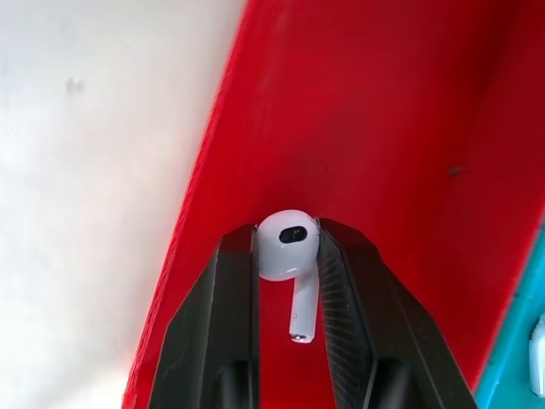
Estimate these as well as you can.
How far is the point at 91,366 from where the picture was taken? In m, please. 0.107
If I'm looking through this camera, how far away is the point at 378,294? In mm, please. 68
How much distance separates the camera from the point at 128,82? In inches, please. 4.0
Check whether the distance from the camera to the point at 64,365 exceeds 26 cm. No.
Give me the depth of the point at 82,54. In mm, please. 98
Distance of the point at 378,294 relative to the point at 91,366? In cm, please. 8.4
